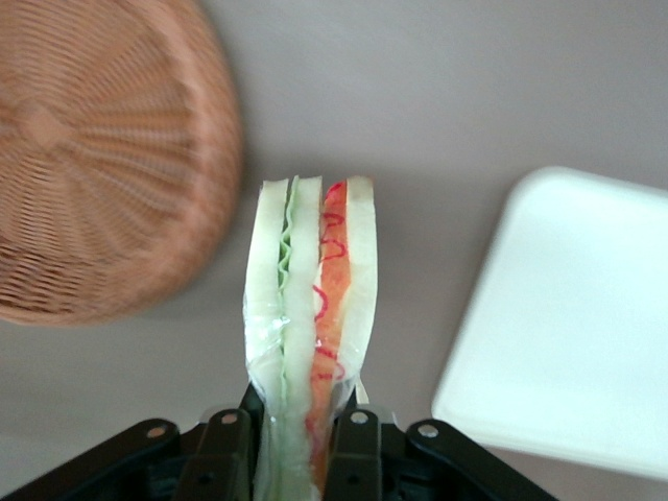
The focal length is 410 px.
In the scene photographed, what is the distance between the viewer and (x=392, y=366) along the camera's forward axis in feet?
1.26

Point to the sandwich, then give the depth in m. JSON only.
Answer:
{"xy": [309, 334], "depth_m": 0.135}

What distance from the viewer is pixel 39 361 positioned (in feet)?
1.28

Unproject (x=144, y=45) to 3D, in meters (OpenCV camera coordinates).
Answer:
(-0.132, -0.145, 0.277)

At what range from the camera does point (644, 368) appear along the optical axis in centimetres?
37.4

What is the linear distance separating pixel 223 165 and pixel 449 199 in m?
0.18

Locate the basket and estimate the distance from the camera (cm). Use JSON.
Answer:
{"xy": [99, 158], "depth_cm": 30.5}

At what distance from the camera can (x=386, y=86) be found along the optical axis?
0.30 meters

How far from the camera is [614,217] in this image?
326mm

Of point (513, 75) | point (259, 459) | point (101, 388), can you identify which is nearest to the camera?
point (259, 459)

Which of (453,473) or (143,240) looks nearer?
(453,473)

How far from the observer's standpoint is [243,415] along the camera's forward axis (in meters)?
0.12

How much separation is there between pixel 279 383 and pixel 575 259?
0.30 meters

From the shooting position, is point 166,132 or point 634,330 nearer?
point 166,132

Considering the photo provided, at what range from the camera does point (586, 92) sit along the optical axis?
11.64 inches

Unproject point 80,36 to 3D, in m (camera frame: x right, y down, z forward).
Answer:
(-0.176, -0.151, 0.276)

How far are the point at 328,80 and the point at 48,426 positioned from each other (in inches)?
17.31

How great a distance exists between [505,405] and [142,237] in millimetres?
366

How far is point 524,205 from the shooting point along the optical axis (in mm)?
324

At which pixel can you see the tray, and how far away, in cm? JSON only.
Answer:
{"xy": [568, 334], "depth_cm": 36.5}
